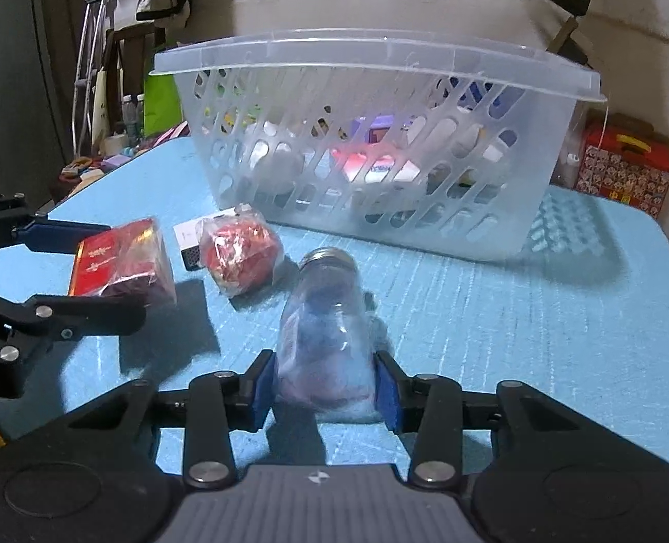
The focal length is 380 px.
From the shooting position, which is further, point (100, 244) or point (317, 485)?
point (100, 244)

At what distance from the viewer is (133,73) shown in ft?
3.854

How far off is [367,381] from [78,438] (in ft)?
0.286

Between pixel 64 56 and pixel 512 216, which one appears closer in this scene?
pixel 512 216

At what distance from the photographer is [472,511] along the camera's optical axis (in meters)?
0.047

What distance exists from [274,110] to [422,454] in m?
0.195

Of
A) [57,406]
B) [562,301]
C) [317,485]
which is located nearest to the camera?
[317,485]

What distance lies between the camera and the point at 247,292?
210mm

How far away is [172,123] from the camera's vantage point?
1028 mm

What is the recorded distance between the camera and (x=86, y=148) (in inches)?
51.95

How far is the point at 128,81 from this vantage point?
119.8cm

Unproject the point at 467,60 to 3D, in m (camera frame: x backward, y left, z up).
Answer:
(-0.146, -0.060, 0.094)

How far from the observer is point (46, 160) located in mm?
1816

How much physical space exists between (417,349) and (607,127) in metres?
0.891

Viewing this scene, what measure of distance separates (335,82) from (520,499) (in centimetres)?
18.8

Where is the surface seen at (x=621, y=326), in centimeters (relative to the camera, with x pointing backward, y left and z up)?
(-17.8, -16.8, -3.3)

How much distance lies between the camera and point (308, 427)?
14.4cm
